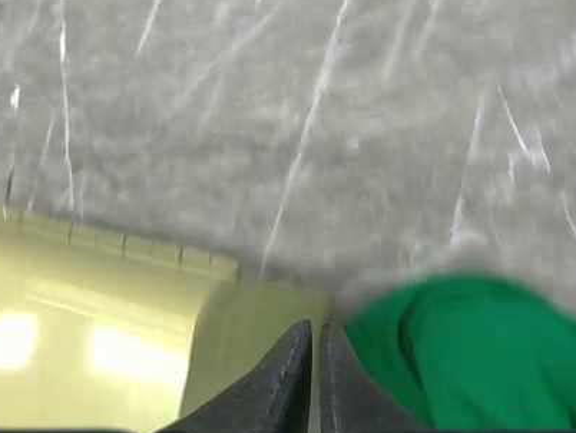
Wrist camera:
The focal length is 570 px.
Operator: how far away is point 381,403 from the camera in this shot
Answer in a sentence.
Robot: I'd say 3.4 inches.
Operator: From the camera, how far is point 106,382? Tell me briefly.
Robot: Estimated at 7.5 inches.
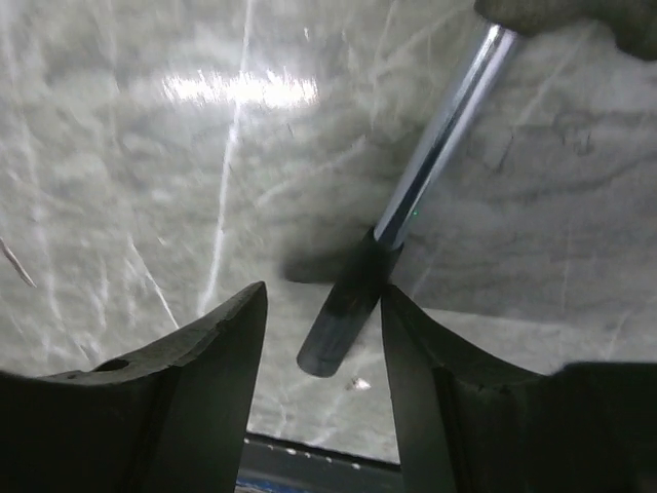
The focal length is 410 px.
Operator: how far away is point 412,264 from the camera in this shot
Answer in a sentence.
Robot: I'd say 5.5 inches.
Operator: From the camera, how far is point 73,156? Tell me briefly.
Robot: Estimated at 5.8 inches.
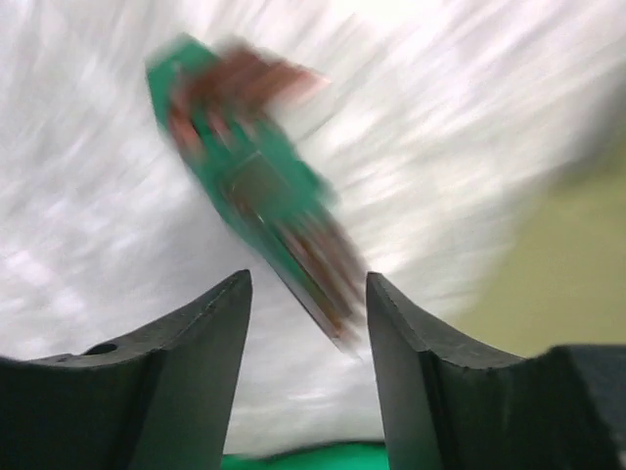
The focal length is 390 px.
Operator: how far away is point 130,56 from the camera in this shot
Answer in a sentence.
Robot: I'd say 6.2 inches.
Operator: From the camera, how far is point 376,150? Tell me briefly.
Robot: Estimated at 7.6 inches.
